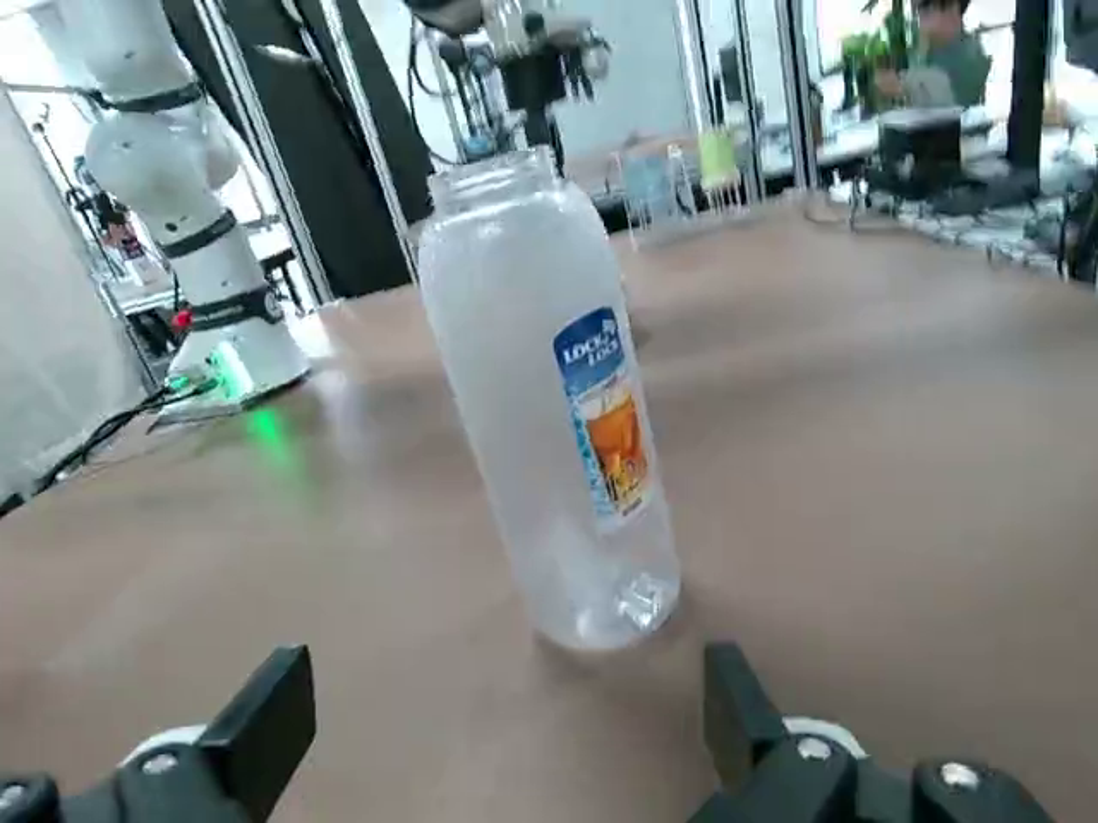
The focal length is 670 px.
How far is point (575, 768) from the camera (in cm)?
28.2
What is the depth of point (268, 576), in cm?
49.3
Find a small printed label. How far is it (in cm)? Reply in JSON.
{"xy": [589, 350], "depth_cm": 28.3}
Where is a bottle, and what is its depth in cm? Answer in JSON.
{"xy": [520, 278], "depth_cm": 26.8}
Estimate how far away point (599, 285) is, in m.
0.281
